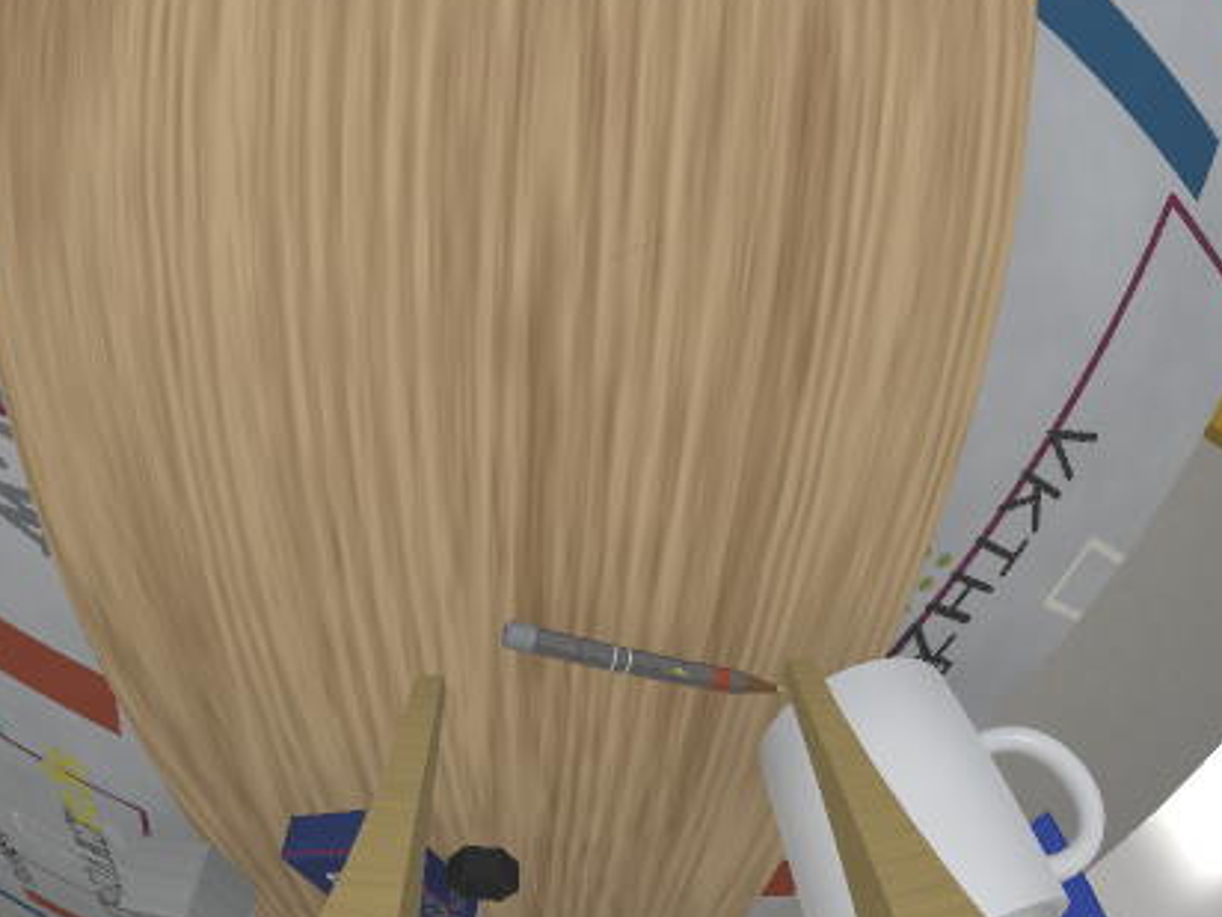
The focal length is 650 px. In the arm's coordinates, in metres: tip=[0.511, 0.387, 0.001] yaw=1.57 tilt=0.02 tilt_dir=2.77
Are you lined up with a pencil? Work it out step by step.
Pencil: at (630, 660)
Going straight down, the gripper lands at: (607, 593)
Error right in the picture ≈ 0.006 m
Error up in the picture ≈ -0.019 m
Picture right, in the arm's axes = (cos(yaw), sin(yaw)) = (cos(1.57), sin(1.57)) = (0.001, 1.000)
Picture up, in the arm's axes = (-sin(yaw), cos(yaw)) = (-1.000, 0.001)
Move = error right * picture right + error up * picture up = 0.006 * (0.001, 1.000) + (-0.019) * (-1.000, 0.001) = (0.019, 0.006) m
Goal = tip + move = (0.511, 0.387) + (0.019, 0.006) = (0.530, 0.393) m
Length of the move = sqrt(0.019^2 + 0.006^2) = 0.01992 m
Lined up (within 0.02 m)? 0.01992 < 0.02, so yes
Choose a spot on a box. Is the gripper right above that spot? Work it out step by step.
Box: at (327, 853)
Going straight down, the gripper lands at: (607, 593)
Error right in the picture ≈ -0.102 m
Error up in the picture ≈ -0.109 m
Picture right, in the arm's axes = (cos(yaw), sin(yaw)) = (cos(1.57), sin(1.57)) = (0.001, 1.000)
Picture up, in the arm's axes = (-sin(yaw), cos(yaw)) = (-1.000, 0.001)
Move = error right * picture right + error up * picture up = -0.102 * (0.001, 1.000) + (-0.109) * (-1.000, 0.001) = (0.109, -0.102) m
Goal = tip + move = (0.511, 0.387) + (0.109, -0.102) = (0.620, 0.285) m
Length of the move = sqrt(0.109^2 + (-0.102)^2) = 0.149 m
Lined up (within 0.02 m)? 0.149 >= 0.02, so no
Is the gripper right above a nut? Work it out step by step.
Nut: at (481, 868)
Going straight down, the gripper lands at: (607, 593)
Error right in the picture ≈ -0.048 m
Error up in the picture ≈ -0.131 m
Picture right, in the arm's axes = (cos(yaw), sin(yaw)) = (cos(1.57), sin(1.57)) = (0.001, 1.000)
Picture up, in the arm's axes = (-sin(yaw), cos(yaw)) = (-1.000, 0.001)
Move = error right * picture right + error up * picture up = -0.048 * (0.001, 1.000) + (-0.131) * (-1.000, 0.001) = (0.131, -0.048) m
Goal = tip + move = (0.511, 0.387) + (0.131, -0.048) = (0.642, 0.339) m
Length of the move = sqrt(0.131^2 + (-0.048)^2) = 0.140 m
Lined up (within 0.02 m)? 0.140 >= 0.02, so no
